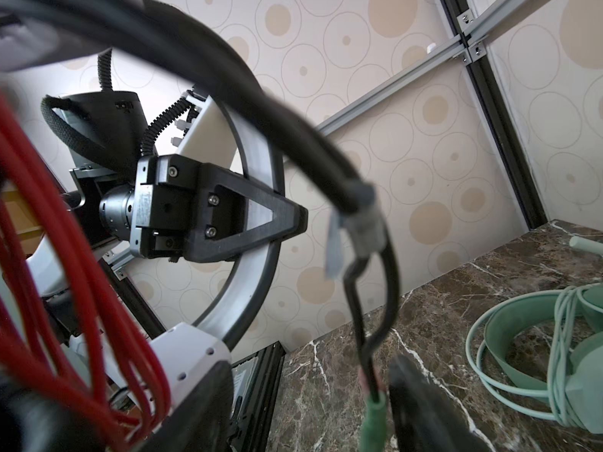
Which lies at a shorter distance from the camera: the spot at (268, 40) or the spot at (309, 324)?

spot at (268, 40)

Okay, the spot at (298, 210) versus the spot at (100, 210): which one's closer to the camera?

spot at (298, 210)

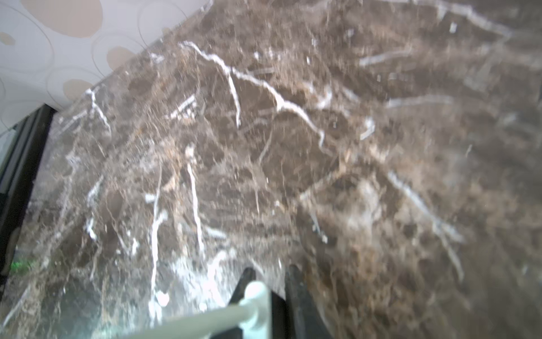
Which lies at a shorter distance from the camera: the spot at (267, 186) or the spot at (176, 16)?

spot at (267, 186)

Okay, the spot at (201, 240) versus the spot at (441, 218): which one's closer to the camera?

spot at (441, 218)

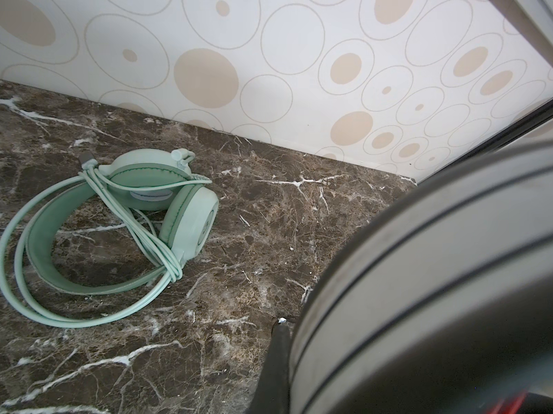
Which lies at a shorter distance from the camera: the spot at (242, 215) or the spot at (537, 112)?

spot at (242, 215)

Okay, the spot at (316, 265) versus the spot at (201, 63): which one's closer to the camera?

spot at (201, 63)

